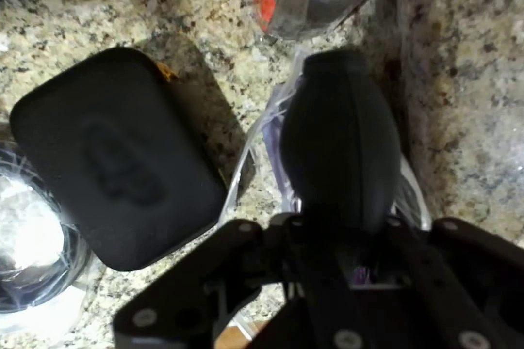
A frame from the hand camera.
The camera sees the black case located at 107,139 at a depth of 21.8 cm.
